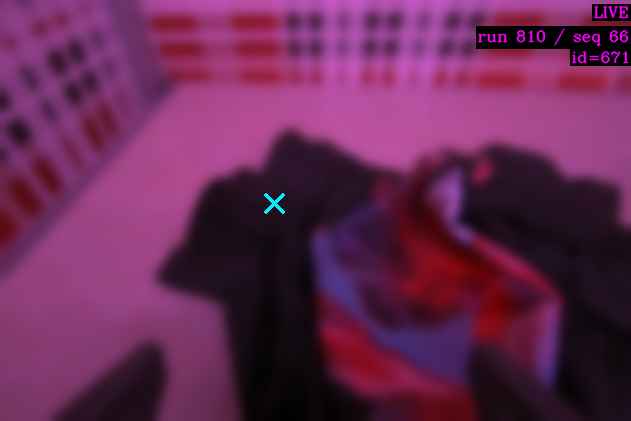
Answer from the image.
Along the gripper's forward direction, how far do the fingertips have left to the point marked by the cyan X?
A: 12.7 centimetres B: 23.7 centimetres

A: 12.7 centimetres

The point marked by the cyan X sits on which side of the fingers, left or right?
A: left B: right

A: left

